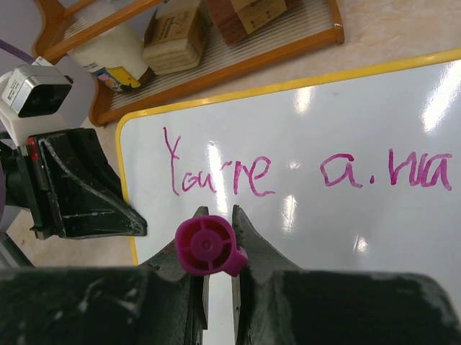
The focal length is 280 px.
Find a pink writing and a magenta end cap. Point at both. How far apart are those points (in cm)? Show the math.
Pink writing: pixel (348, 172), depth ≈ 17.3 cm
Magenta end cap: pixel (205, 242), depth ≈ 7.8 cm
Gap across the image ≈ 8.2 cm
Depth gap = 17.3 - 7.8 = 9.5 cm
Total distance = √(gap across the image² + depth gap²) = √(8.2² + 9.5²) = 12.5 cm
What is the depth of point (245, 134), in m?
0.203
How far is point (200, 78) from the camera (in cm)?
48.9
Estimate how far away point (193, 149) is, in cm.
22.7
